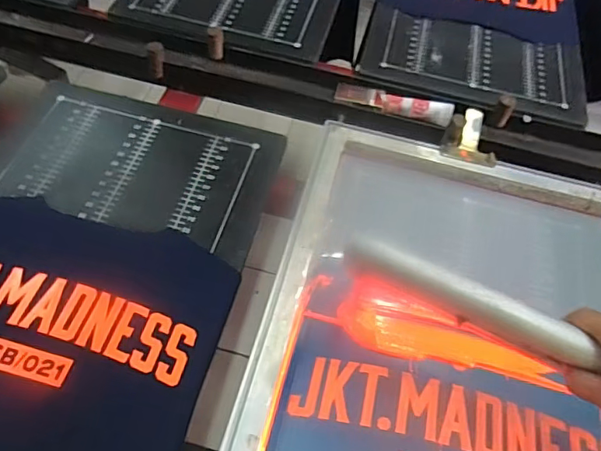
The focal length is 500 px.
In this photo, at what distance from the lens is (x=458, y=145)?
778 millimetres

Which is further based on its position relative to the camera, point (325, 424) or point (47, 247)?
point (47, 247)

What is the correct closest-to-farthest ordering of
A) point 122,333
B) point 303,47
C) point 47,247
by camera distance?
point 122,333
point 47,247
point 303,47

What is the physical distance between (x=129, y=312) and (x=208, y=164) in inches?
10.03

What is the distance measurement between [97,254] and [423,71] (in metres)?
0.632

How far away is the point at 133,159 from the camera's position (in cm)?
72.0

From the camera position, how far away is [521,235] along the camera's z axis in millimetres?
720

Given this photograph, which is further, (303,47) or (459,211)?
(303,47)

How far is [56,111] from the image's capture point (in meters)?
0.752

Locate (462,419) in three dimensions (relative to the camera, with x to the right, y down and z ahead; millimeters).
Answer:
(170, 207, 532)

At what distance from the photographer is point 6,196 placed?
656 millimetres

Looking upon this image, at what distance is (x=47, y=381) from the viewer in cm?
51.6

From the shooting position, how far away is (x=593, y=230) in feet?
2.439

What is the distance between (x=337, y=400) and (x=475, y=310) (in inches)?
7.47

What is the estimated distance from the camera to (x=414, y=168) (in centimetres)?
75.2

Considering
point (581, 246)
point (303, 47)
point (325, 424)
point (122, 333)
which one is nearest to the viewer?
point (325, 424)

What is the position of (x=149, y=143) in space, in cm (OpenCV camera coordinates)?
(-22.5, -11.9, 74.3)

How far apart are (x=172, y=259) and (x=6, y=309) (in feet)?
0.654

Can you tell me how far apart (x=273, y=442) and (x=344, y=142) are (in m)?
0.442

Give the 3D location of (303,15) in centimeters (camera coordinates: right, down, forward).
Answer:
(0.2, -39.0, 98.5)

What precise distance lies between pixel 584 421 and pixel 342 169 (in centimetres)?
42.1

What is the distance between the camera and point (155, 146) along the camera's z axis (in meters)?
0.745

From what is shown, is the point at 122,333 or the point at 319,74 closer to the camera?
the point at 122,333
